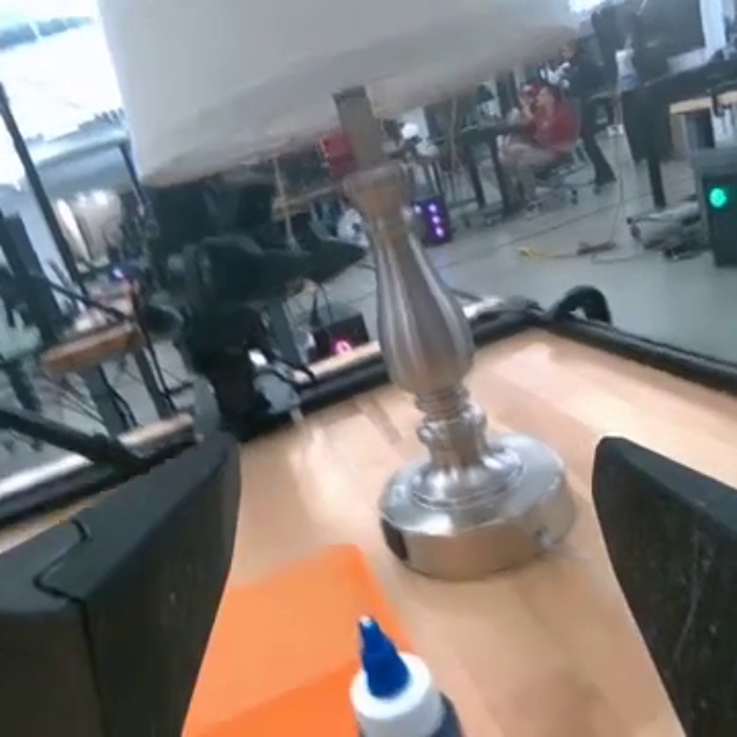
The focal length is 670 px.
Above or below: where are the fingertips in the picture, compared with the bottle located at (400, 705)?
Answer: Above.
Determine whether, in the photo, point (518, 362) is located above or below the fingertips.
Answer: Above.
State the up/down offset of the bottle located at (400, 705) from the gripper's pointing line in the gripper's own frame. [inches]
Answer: 4.5 inches down.
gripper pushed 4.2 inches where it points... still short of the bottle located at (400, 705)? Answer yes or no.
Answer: No.
